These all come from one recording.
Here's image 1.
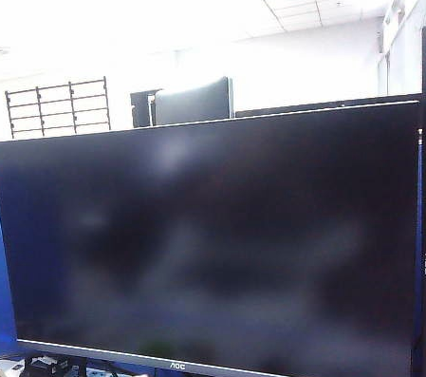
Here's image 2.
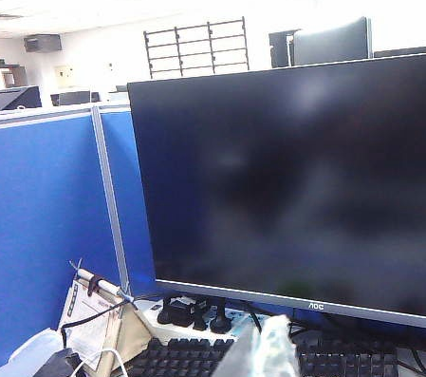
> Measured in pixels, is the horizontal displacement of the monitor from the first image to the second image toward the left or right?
right
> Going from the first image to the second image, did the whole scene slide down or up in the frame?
up
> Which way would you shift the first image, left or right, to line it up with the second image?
right
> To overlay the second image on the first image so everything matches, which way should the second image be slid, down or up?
down
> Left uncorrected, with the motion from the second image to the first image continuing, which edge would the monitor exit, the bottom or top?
bottom
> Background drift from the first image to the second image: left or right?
right
